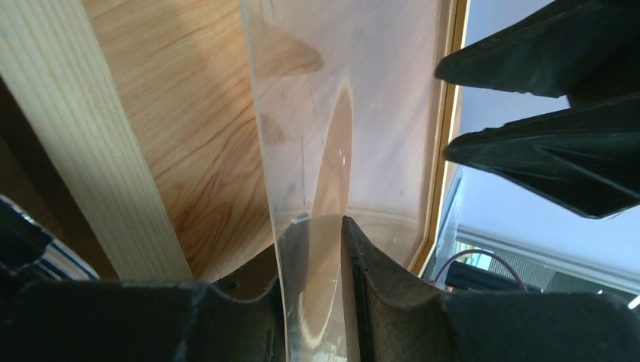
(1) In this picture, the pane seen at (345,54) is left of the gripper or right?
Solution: Right, as far as I can tell.
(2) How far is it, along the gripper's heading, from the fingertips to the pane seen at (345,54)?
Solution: 0.071 m.
